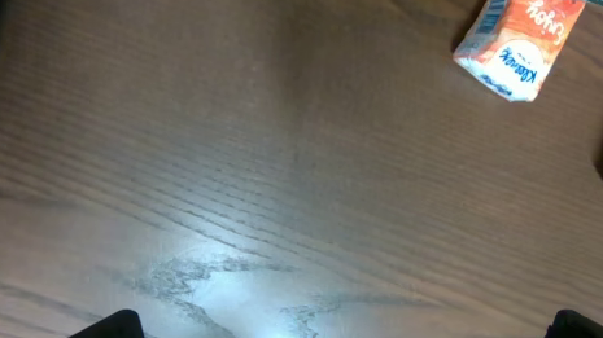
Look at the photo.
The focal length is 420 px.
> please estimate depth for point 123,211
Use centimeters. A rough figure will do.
approx. 28 cm
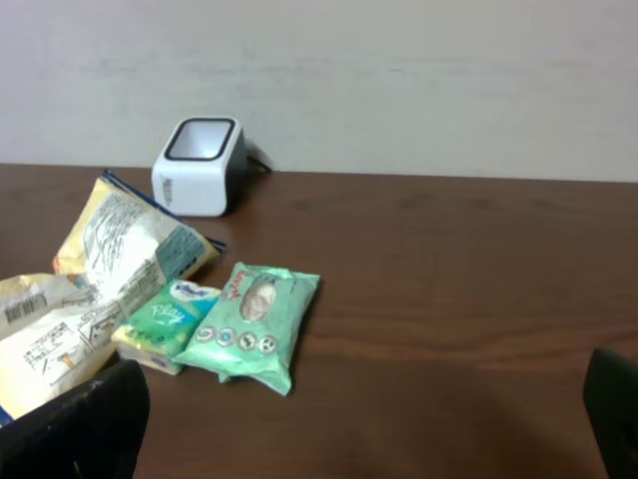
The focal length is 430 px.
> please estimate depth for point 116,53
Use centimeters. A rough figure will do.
approx. 57 cm
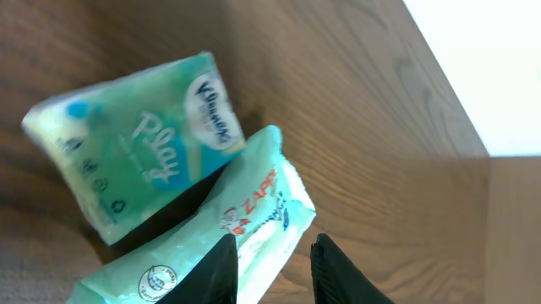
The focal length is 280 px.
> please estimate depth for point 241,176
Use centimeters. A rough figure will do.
approx. 14 cm
